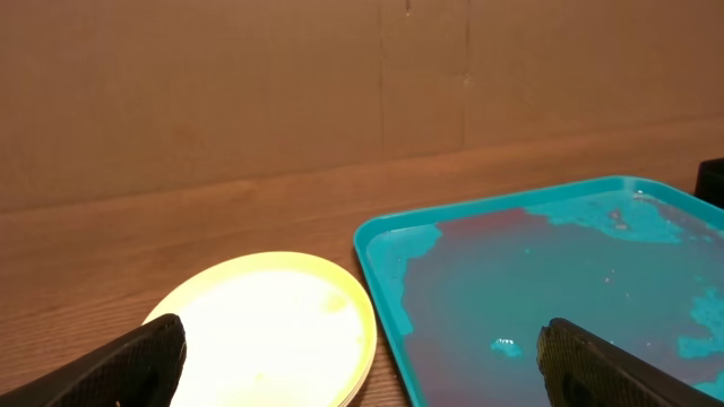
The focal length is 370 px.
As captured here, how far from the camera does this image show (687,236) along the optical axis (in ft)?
1.293

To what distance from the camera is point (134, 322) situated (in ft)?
1.114

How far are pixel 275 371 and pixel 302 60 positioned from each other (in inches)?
17.37

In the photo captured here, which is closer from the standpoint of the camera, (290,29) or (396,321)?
(396,321)

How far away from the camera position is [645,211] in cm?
44.1

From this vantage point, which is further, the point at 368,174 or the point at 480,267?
the point at 368,174

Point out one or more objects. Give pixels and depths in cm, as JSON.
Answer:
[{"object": "tray", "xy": [532, 271], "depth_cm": 36.1}]

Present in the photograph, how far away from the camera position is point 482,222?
0.443m

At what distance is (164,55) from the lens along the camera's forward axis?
1.694 feet

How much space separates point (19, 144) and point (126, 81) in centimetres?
18.5

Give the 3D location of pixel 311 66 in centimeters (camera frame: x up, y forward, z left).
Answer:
(21.1, 55.8, 7.9)

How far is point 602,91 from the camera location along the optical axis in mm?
668

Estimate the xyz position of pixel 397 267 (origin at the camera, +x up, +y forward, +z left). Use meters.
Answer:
(-0.065, 0.381, -0.035)

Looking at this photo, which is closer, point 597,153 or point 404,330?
point 404,330

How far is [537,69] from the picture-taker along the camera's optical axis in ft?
2.059

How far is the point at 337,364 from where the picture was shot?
0.907 ft

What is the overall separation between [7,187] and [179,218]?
29.5cm

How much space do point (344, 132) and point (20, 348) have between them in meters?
0.468
